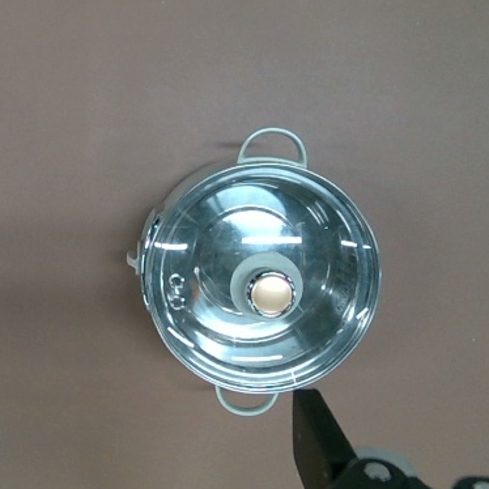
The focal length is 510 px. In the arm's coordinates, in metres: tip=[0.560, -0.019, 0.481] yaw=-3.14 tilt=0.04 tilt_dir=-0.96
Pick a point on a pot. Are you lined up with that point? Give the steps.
Pot: at (256, 266)
Where the gripper would land: (171, 241)
Offset right in the image ≈ 0.082 m
Offset up in the image ≈ -0.017 m
Image right, in the arm's axes = (cos(yaw), sin(yaw)) = (cos(-3.14), sin(-3.14)) = (-1.000, -0.002)
Image up, in the arm's axes = (-sin(yaw), cos(yaw)) = (0.002, -1.000)
Move = offset right × image right + offset up × image up = 0.082 × (-1.000, -0.002) + (-0.017) × (0.002, -1.000) = (-0.082, 0.017) m
Target = tip + move = (0.560, -0.019) + (-0.082, 0.017) = (0.478, -0.002) m
Distance to move = √((-0.082)² + 0.017²) = 0.084 m
Lined up (within 0.02 m)? 0.084 ≥ 0.02, so no
